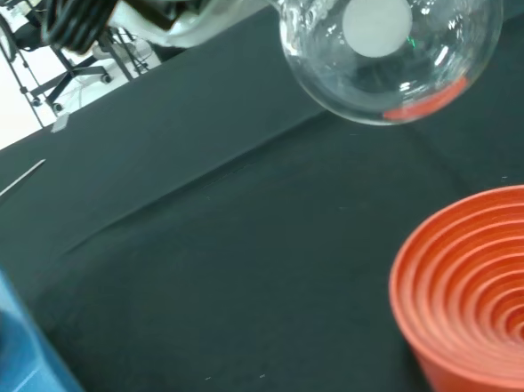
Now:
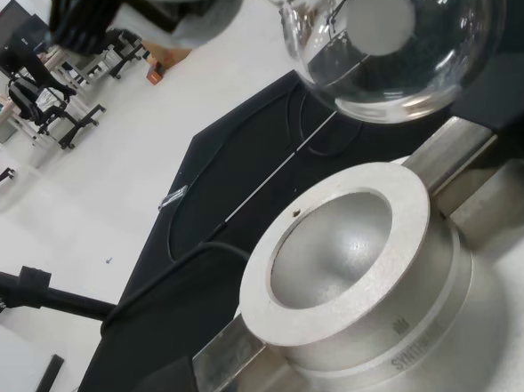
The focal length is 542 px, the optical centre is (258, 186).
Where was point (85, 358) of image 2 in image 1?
out of view
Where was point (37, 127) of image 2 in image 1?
out of view
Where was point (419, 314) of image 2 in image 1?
out of view
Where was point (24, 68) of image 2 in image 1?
out of view
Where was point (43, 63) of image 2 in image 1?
out of view
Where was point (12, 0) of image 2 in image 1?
out of view
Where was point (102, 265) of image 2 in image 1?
out of view
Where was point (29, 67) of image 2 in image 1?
out of view
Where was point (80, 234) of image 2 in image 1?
out of view
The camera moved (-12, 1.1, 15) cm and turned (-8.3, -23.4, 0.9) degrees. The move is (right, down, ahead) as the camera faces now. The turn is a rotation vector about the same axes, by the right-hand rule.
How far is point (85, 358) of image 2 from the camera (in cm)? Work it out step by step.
Same point in image 1: out of view, so can't triangulate
Depth by eye ≈ 215.1 cm
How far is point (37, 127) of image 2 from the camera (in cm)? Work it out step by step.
Same point in image 1: out of view, so can't triangulate
Depth by eye ≈ 580.0 cm
